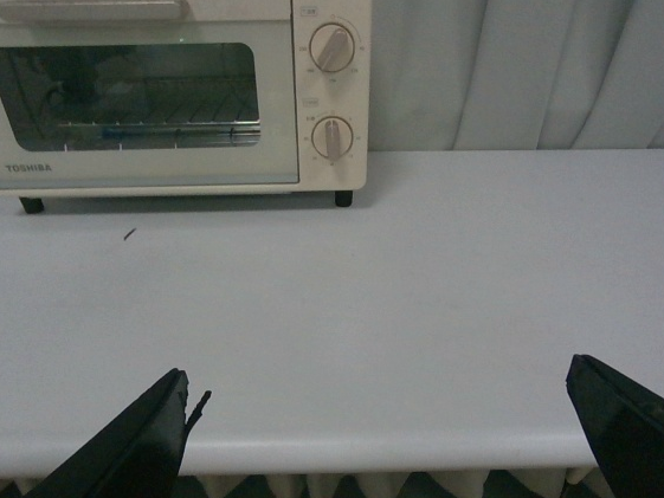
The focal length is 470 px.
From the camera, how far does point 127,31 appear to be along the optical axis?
41.8 cm

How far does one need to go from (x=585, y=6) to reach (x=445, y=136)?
215 mm

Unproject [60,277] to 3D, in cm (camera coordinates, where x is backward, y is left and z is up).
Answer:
(-41.2, 24.2, -2.5)

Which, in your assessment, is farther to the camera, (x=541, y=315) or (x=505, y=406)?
(x=541, y=315)

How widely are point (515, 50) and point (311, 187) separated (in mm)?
328

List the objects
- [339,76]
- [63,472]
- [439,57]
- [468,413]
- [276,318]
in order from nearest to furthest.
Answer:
[63,472] → [468,413] → [276,318] → [339,76] → [439,57]

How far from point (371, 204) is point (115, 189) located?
0.911 ft

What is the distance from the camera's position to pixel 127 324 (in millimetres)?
355

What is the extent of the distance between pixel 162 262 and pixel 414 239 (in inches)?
9.68

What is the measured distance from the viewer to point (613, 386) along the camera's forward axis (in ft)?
0.28

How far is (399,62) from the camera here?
1.956ft

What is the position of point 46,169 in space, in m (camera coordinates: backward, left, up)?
(-0.464, 0.285, 0.079)

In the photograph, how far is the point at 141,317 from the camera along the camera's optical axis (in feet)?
1.19

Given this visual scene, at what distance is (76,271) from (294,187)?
0.719 ft

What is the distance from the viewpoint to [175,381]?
0.307 ft

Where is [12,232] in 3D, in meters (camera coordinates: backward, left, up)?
(-0.486, 0.337, 0.018)

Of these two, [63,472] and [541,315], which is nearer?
[63,472]

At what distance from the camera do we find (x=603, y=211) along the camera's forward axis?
56.0 cm

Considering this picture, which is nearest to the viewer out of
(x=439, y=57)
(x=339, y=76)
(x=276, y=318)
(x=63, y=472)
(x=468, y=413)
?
(x=63, y=472)

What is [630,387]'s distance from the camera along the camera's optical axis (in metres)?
0.09

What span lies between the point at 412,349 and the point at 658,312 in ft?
0.68

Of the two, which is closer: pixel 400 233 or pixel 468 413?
pixel 468 413

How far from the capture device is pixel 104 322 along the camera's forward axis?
0.36 m
